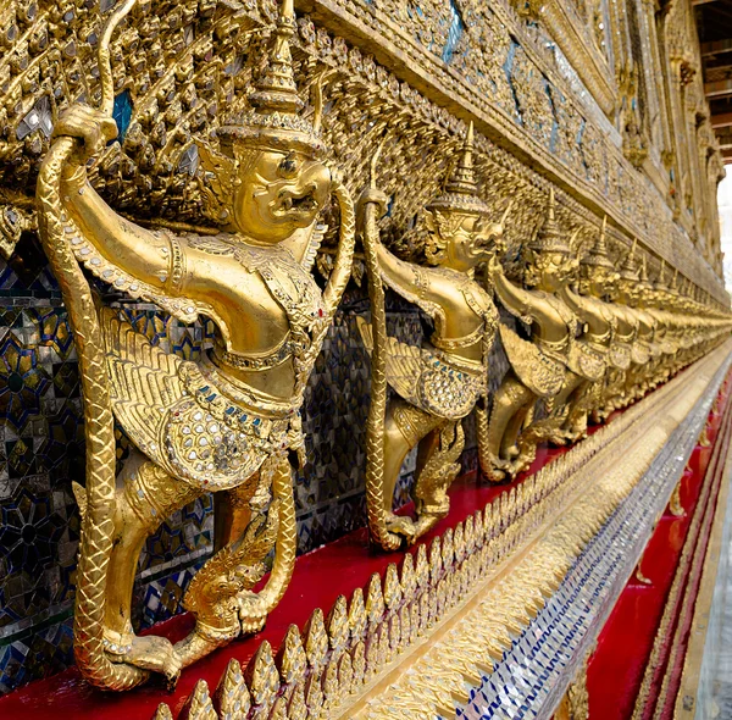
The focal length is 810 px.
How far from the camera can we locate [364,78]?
1069 mm

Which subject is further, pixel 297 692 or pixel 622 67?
pixel 622 67

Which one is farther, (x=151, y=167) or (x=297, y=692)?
(x=151, y=167)

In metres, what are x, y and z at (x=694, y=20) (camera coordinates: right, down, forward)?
(3.72, -3.84, 9.15)

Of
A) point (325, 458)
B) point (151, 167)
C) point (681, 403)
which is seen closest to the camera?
point (151, 167)

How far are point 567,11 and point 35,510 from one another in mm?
2241

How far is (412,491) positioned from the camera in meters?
1.25

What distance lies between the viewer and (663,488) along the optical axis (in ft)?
7.22

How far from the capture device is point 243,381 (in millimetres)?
724

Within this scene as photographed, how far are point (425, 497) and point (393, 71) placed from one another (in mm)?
627

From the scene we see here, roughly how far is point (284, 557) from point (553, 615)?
44 cm

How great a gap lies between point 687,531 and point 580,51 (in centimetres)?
164

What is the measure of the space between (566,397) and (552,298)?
12.6 inches

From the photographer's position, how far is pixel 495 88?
1603 mm

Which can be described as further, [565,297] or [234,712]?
[565,297]

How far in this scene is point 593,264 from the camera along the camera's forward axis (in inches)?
87.8

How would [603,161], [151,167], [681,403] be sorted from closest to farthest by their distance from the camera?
[151,167] → [603,161] → [681,403]

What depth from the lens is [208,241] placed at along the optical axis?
28.4 inches

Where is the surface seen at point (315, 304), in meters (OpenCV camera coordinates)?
(-0.05, -0.05, 0.75)

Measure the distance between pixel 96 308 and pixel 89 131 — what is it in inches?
6.7

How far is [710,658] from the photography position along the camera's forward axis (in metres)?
2.03

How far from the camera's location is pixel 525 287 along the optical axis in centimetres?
201

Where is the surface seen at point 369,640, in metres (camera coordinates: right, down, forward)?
(0.00, 0.27, 0.77)
